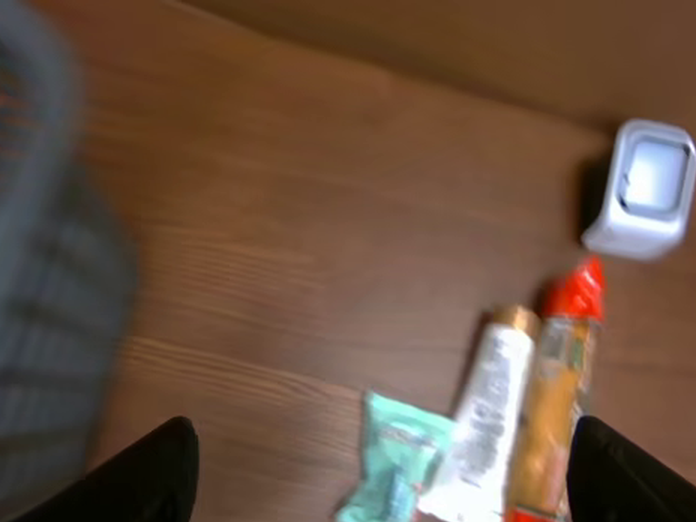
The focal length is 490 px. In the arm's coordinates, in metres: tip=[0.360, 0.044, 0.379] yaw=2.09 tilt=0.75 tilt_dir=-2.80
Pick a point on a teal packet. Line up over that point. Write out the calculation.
Teal packet: at (408, 434)
Going straight down, the gripper lands at: (306, 415)
Offset right in the image ≈ 0.096 m
Offset up in the image ≈ -0.016 m
Image right, in the arm's axes = (cos(yaw), sin(yaw)) = (cos(2.09), sin(2.09)) = (-0.496, 0.868)
Image up, in the arm's axes = (-sin(yaw), cos(yaw)) = (-0.868, -0.496)
Move = offset right × image right + offset up × image up = 0.096 × (-0.496, 0.868) + (-0.016) × (-0.868, -0.496) = (-0.034, 0.091) m
Goal = tip + move = (0.360, 0.044) + (-0.034, 0.091) = (0.326, 0.135) m
Distance to move = √((-0.034)² + 0.091²) = 0.097 m
Lined up before the move (within 0.02 m)? 0.097 ≥ 0.02, so no
